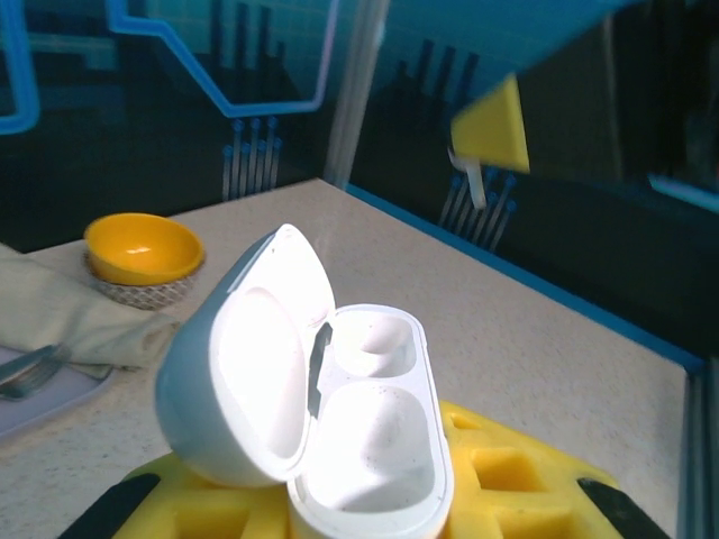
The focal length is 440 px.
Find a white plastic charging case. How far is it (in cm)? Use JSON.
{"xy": [345, 429], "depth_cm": 6.5}
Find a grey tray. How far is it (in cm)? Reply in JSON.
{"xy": [71, 387], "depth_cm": 37.5}
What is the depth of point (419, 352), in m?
0.083
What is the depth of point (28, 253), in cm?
52.3
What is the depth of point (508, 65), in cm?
68.8
